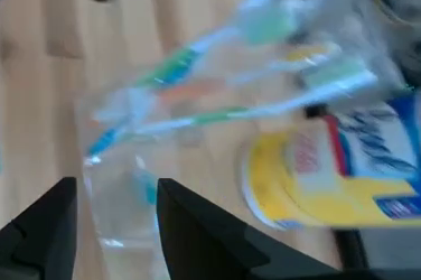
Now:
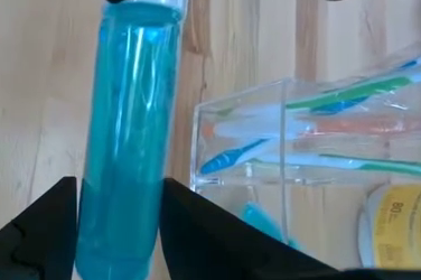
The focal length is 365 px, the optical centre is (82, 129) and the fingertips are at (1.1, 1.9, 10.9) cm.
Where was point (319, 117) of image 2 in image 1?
[158, 90]
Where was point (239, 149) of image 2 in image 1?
[113, 129]
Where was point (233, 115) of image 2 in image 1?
[102, 103]
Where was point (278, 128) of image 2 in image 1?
[127, 107]
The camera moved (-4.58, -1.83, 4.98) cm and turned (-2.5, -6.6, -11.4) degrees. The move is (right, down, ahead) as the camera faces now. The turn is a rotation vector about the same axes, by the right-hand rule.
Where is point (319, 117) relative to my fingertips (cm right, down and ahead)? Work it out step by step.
Match in image 1: (158, 90)
Lens distortion: small
Corrected for the turn = (158, 90) rotated by (2.5, 6.6, 11.4) degrees = (212, 93)
Disparity in x = 212 - 319 = -107 px
Pixels from centre = 212 - 82 = 130 px
Depth = (focal length × move right - pixels from centre × move ahead) / disparity = (365 × (-4.58) - 130 × 4.98) / (-107) = (-1671.7 - 647.4) / (-107) = -2319.1 / (-107) = 21.7 cm
Right of the camera ≈ 14.3 cm
Down from the camera ≈ -0.8 cm
Offset = (right, down, depth) - fingertips = (14.3, -0.8, 21.7) - (1.1, 1.9, 10.9) = (13.2, -2.7, 10.8) cm
Between the fingers? no
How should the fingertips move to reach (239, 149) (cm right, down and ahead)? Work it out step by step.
Match in image 1: (113, 129)
Lens distortion: small
Corrected for the turn = (113, 129) rotated by (2.5, 6.6, 11.4) degrees = (157, 123)
Disparity in x = 157 - 239 = -82 px
Pixels from centre = 157 - 82 = 75 px
Depth = (focal length × move right - pixels from centre × move ahead) / disparity = (365 × (-4.58) - 75 × 4.98) / (-82) = (-1671.7 - 373.5) / (-82) = -2045.2 / (-82) = 24.9 cm
Right of the camera = (x - centre x) × depth / focal length = (239 - 82) × 24.9 / 365 = 10.7 cm
Down from the camera = (y - centre y) × depth / focal length = (149 - 129) × 24.9 / 365 = 1.4 cm
Offset = (right, down, depth) - fingertips = (10.7, 1.4, 24.9) - (1.1, 1.9, 10.9) = (9.6, -0.5, 14.0) cm
Between the fingers? no
